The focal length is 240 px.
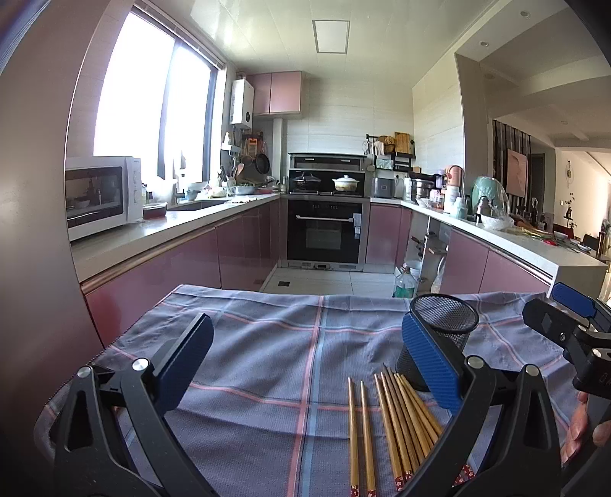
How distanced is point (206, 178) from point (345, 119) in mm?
1760

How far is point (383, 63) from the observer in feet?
5.965

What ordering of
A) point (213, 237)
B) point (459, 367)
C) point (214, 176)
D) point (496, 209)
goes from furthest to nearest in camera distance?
point (214, 176) → point (496, 209) → point (213, 237) → point (459, 367)

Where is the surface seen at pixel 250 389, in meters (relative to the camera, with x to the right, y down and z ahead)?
(-0.065, 0.163, 0.228)

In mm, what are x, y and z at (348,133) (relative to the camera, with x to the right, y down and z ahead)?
(506, -1382, 2603)

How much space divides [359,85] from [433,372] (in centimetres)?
318.3

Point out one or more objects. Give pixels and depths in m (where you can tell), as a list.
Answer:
- black mesh cup [445, 325]
- grey checked cloth [274, 363]: 0.275 m

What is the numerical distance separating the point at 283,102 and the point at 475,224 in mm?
2341

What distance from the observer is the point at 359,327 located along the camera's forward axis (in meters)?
0.362

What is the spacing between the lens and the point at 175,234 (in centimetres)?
70.2

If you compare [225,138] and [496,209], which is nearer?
[496,209]

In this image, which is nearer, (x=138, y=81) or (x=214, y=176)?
(x=138, y=81)

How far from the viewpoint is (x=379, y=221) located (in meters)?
2.293

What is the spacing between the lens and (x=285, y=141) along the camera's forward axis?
270.0 centimetres

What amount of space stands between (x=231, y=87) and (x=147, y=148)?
4.367ft

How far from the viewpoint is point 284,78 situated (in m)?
2.238

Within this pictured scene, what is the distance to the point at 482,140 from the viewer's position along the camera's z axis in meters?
1.362

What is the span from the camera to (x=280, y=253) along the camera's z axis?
2.519 metres
